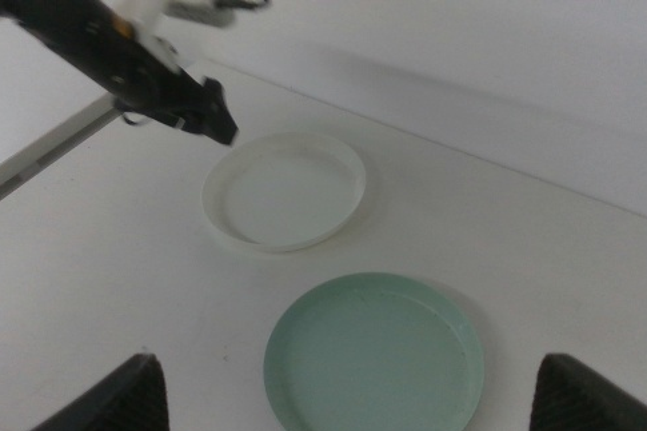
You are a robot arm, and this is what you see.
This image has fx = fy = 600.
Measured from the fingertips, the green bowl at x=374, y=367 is 0.416 metres away.
